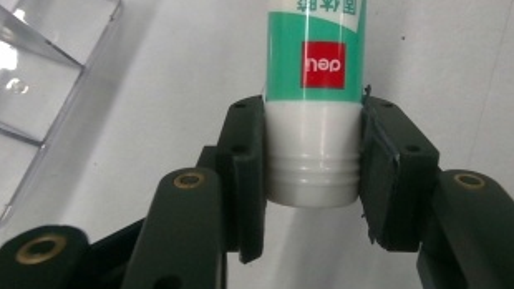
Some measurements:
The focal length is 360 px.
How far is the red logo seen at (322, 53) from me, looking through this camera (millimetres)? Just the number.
85

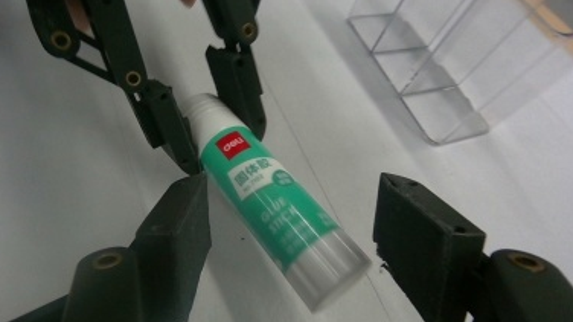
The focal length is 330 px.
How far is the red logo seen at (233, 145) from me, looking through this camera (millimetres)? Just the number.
125

